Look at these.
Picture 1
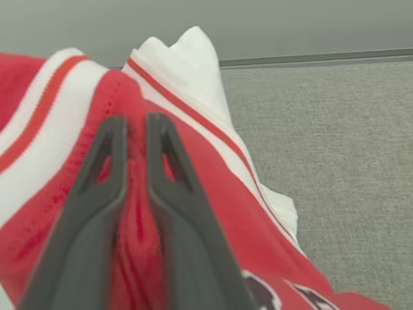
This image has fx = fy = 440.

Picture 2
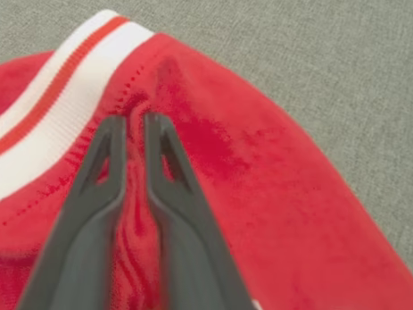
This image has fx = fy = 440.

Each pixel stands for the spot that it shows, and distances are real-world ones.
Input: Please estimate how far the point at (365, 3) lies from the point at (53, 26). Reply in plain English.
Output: A string stretched from the point at (365, 3) to the point at (53, 26) would measure 19.2 centimetres.
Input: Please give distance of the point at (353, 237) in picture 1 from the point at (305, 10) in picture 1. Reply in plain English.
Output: In the real scene, the point at (353, 237) in picture 1 and the point at (305, 10) in picture 1 are separated by 41.3 centimetres, point to point.
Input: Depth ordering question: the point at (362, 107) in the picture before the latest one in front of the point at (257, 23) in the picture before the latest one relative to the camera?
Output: Yes
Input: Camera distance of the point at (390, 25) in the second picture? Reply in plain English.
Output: The depth of the point at (390, 25) in the second picture is 28.1 centimetres.
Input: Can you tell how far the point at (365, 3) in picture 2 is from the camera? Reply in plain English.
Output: As far as I can tell, the point at (365, 3) in picture 2 is 28.5 centimetres from the camera.
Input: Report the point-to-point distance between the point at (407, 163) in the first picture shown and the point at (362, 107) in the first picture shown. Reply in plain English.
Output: The straight-line distance between the point at (407, 163) in the first picture shown and the point at (362, 107) in the first picture shown is 4.8 centimetres.
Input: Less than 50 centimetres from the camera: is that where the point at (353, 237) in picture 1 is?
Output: Yes
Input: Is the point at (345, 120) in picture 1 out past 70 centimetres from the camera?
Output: No
